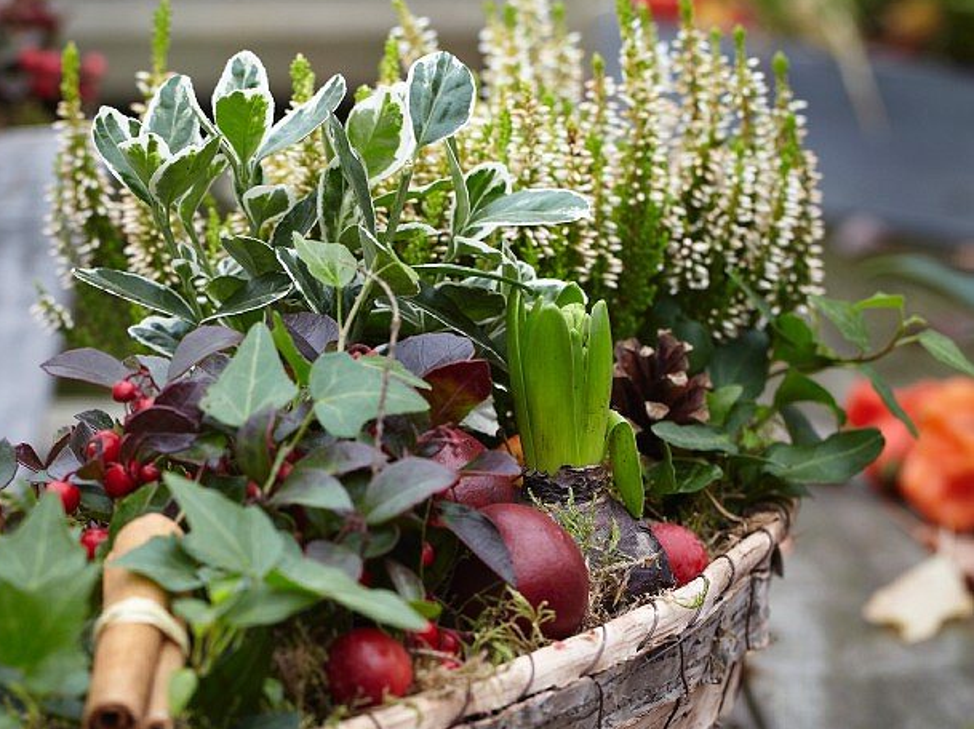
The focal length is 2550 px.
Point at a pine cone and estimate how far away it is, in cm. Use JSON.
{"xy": [658, 386], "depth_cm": 93.0}
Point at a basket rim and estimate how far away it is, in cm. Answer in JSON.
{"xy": [421, 709], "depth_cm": 77.7}
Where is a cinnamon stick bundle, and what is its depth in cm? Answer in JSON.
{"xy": [133, 654], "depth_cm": 74.9}
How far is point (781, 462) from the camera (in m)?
0.94
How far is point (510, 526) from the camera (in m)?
0.83
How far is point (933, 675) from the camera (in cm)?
114.5
